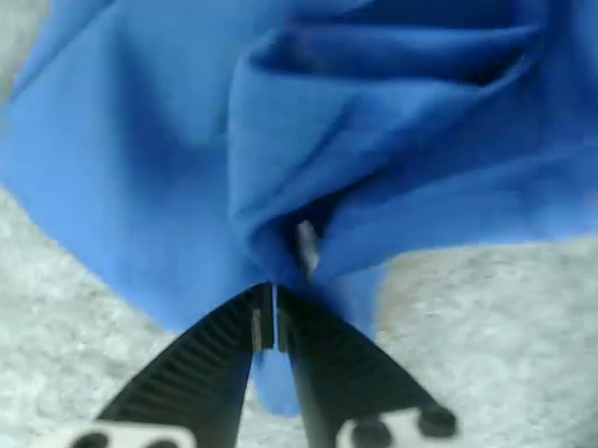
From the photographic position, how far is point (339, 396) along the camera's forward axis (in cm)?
8.8

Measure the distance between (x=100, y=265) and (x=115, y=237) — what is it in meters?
0.014

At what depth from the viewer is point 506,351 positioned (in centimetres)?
19.1

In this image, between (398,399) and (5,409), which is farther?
(5,409)

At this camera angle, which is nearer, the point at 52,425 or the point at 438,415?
the point at 438,415

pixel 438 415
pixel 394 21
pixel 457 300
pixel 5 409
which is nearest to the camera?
pixel 438 415

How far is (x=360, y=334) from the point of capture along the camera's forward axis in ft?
0.356

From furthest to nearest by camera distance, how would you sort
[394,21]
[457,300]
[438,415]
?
1. [457,300]
2. [394,21]
3. [438,415]

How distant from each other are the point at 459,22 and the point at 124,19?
0.095 metres

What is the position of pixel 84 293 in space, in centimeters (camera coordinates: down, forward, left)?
(2.8, 17.1, 8.6)

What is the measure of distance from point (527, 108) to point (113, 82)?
12.3 centimetres

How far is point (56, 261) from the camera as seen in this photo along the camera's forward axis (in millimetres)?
164

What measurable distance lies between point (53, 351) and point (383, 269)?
14.6 centimetres

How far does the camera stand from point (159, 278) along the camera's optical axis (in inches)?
5.95

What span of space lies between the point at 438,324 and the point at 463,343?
0.053 feet

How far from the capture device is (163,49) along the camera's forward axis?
121mm

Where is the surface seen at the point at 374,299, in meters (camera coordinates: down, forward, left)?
(0.031, 0.176, -0.031)

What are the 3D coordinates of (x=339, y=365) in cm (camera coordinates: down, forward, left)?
(3.3, 9.7, -0.9)

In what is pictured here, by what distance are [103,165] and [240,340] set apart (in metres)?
0.072

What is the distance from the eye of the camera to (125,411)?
0.081 metres

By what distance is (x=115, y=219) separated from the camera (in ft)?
0.465

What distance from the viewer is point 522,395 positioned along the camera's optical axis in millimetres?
203

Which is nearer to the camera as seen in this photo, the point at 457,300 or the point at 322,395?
the point at 322,395
